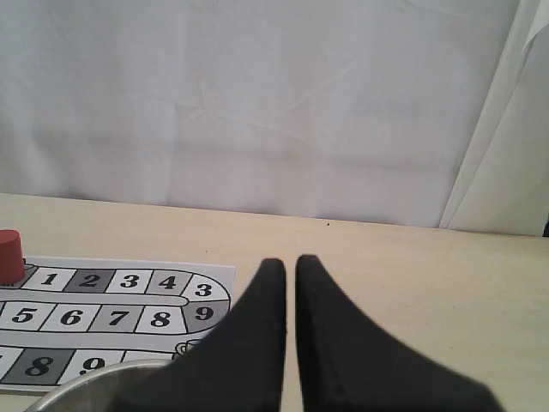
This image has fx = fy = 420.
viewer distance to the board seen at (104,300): 47.9 cm
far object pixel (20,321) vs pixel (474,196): pixel (474,196)
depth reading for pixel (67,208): 68.5 cm
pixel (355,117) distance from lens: 66.6 cm
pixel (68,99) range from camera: 65.6 cm
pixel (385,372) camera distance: 6.1 cm
